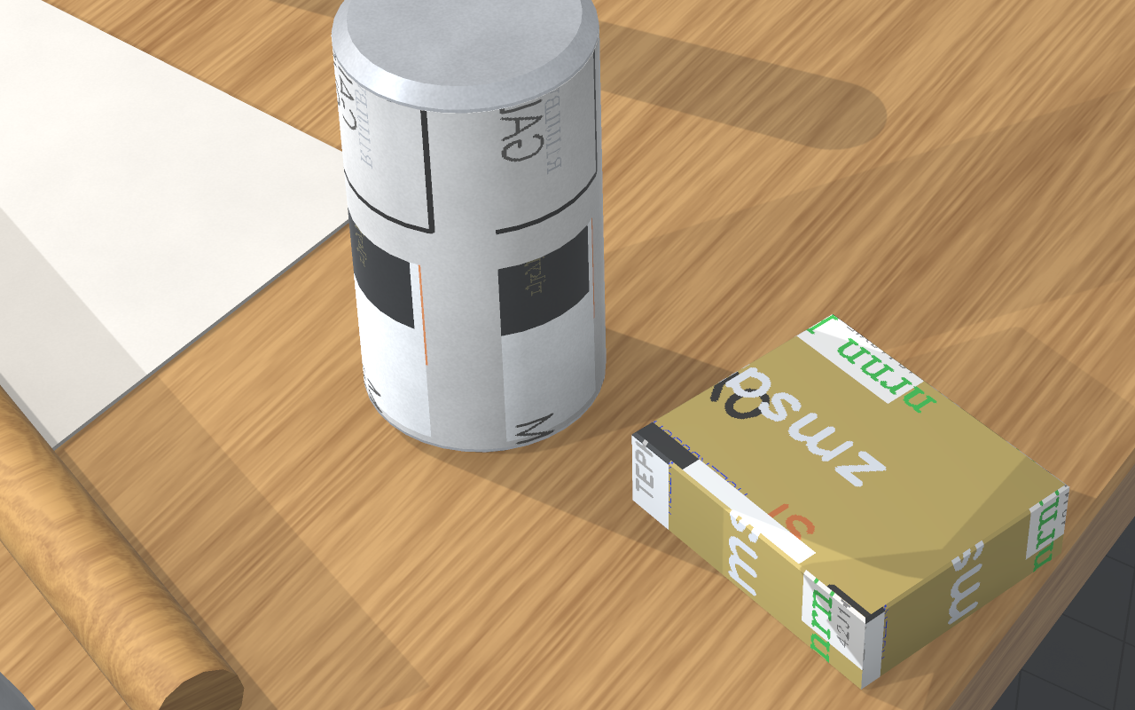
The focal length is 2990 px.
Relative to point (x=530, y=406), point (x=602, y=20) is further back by 6.1 inches.
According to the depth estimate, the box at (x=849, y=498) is 29.3 inches from the camera.
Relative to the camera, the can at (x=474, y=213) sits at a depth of 28.9 inches.
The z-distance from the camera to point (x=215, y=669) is 27.8 inches.
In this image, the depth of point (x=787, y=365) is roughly 30.7 inches.
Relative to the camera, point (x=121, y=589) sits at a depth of 28.5 inches.
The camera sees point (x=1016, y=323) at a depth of 32.6 inches.
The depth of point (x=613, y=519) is 30.5 inches.
